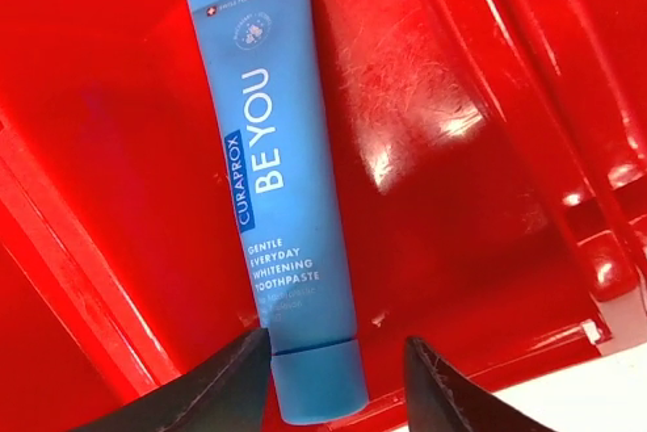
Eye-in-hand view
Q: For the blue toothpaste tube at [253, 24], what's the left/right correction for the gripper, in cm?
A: left: 3
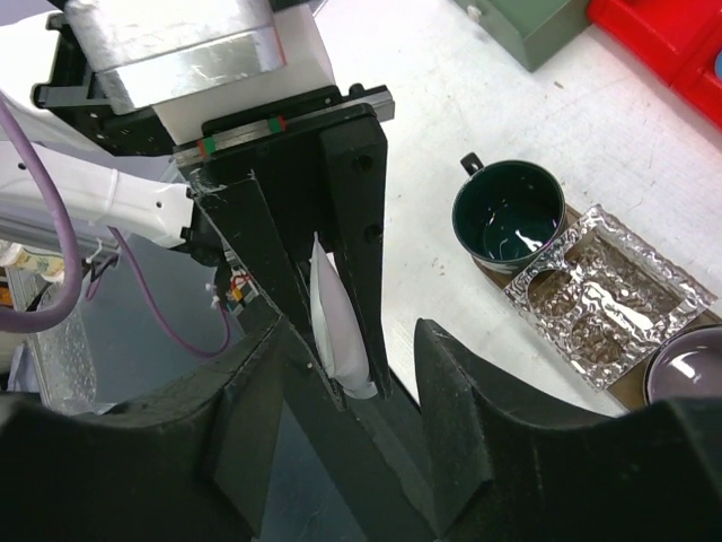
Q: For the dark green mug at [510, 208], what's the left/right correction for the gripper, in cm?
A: right: 15
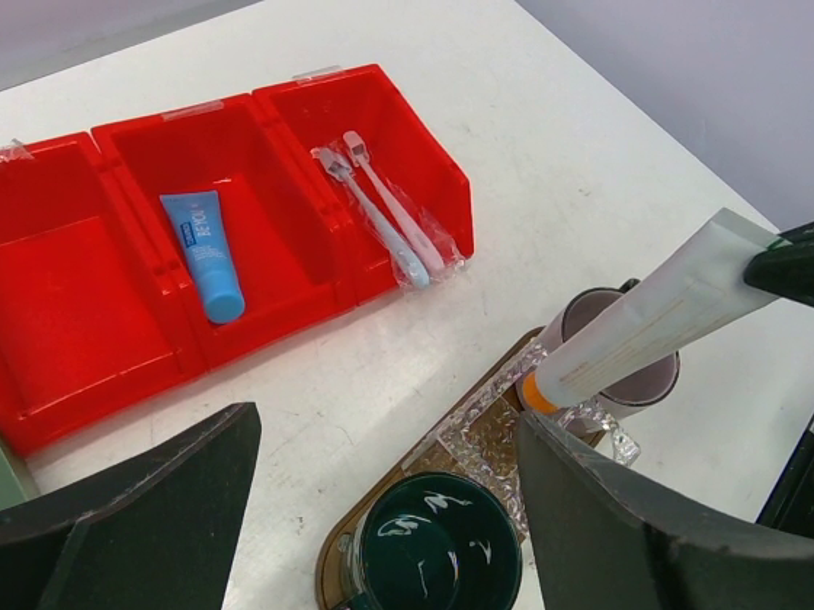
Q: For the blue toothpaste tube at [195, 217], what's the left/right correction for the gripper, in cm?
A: left: 15
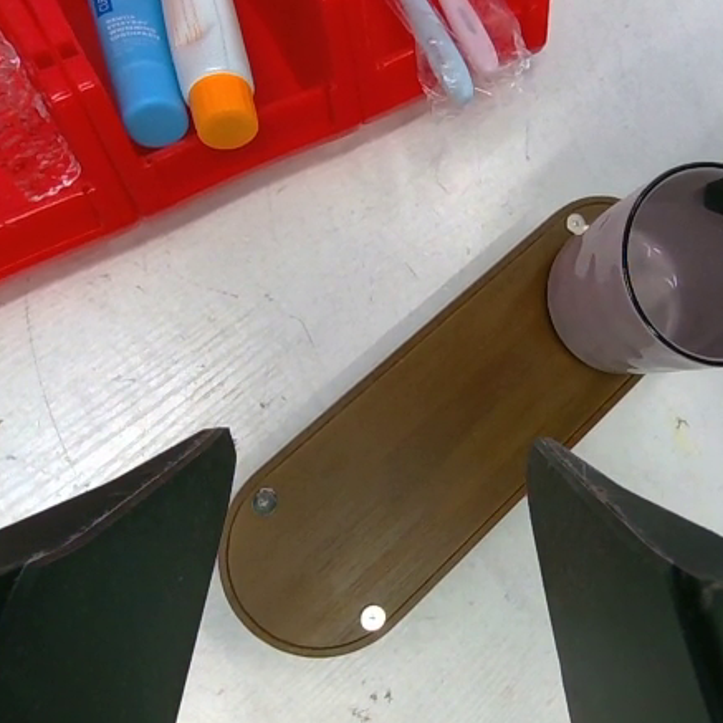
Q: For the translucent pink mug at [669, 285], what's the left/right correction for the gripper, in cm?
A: right: 15
